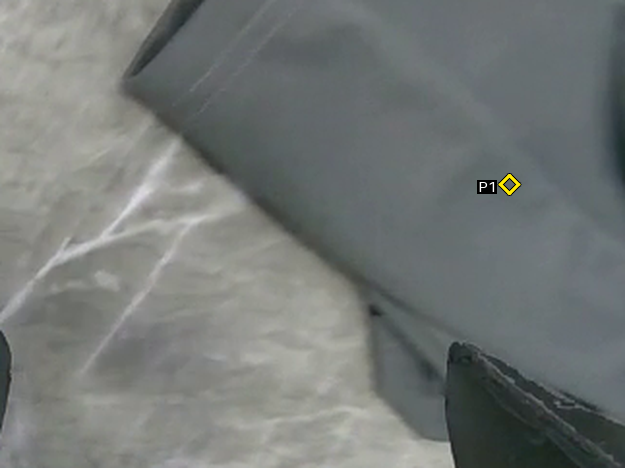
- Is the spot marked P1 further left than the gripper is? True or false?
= false
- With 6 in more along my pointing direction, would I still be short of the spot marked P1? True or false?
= false
